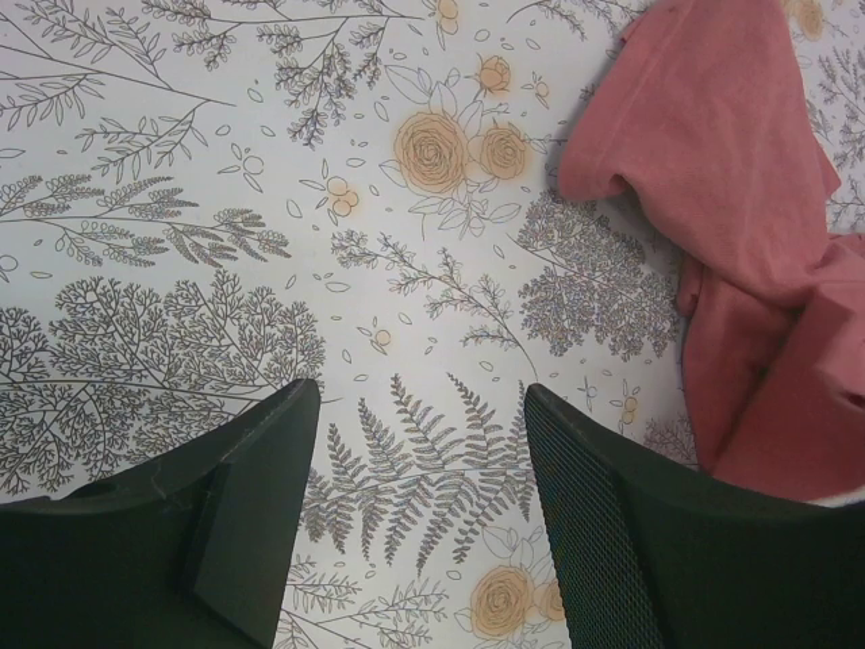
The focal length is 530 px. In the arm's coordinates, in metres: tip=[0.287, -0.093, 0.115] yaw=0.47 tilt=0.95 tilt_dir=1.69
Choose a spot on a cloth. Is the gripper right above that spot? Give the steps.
Cloth: pixel (695, 122)
Going straight down, the gripper lands at: (323, 368)
Gap right in the image ~ 0.179 m
Gap up in the image ~ 0.125 m
Image right, in the arm's axes = (cos(yaw), sin(yaw)) = (cos(0.47), sin(0.47)) = (0.892, 0.453)
Image up, in the arm's axes = (-sin(yaw), cos(yaw)) = (-0.453, 0.892)
Move = gap right * image right + gap up * image up = 0.179 * (0.892, 0.453) + 0.125 * (-0.453, 0.892) = (0.103, 0.193) m
Goal = tip + move = (0.287, -0.093) + (0.103, 0.193) = (0.390, 0.100) m
Length of the move = sqrt(0.103**2 + 0.193**2) = 0.219 m
Lined up (within 0.02 m)? 0.219 >= 0.02, so no
